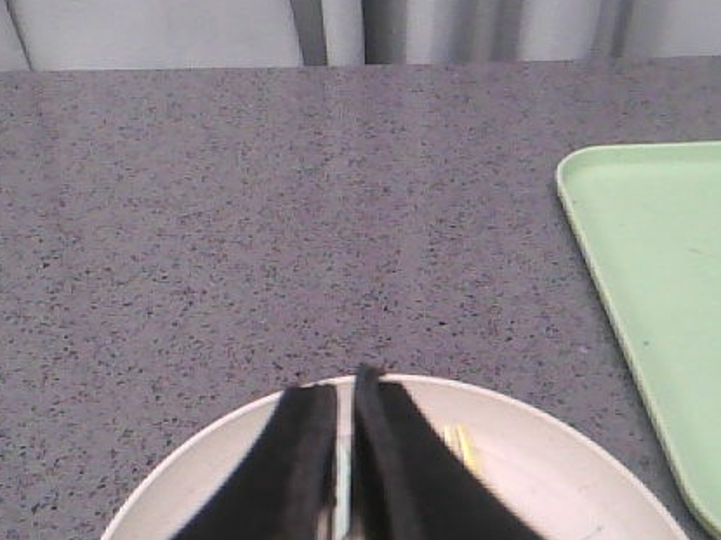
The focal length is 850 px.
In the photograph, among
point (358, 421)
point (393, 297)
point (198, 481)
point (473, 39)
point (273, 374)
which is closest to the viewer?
point (358, 421)

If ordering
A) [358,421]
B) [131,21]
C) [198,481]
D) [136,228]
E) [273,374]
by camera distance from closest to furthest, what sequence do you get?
[358,421]
[198,481]
[273,374]
[136,228]
[131,21]

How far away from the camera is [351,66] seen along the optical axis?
60.7 centimetres

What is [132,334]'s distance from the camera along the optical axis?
1.294 ft

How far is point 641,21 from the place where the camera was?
0.620 meters

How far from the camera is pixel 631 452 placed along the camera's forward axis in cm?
34.2

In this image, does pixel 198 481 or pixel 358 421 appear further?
pixel 198 481

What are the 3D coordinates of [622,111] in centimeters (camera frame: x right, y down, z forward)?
(16.9, -10.2, 55.3)

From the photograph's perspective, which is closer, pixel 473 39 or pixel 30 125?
pixel 30 125

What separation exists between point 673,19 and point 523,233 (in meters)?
0.264

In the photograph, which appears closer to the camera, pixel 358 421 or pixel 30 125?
pixel 358 421

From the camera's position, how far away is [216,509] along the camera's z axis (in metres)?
0.083

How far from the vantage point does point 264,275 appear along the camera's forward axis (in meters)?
0.427

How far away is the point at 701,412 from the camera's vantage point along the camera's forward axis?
13.99 inches

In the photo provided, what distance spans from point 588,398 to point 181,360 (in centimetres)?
17.7

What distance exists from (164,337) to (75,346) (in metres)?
0.040

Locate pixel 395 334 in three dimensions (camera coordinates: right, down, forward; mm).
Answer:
(16, 30, 394)

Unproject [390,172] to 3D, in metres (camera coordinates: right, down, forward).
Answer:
(0.017, -0.057, 0.499)

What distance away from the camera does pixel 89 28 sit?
587 millimetres

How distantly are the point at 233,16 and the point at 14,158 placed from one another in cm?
17.7

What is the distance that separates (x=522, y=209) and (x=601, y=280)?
81 mm

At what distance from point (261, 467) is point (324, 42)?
0.551 metres

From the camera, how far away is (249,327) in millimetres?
398
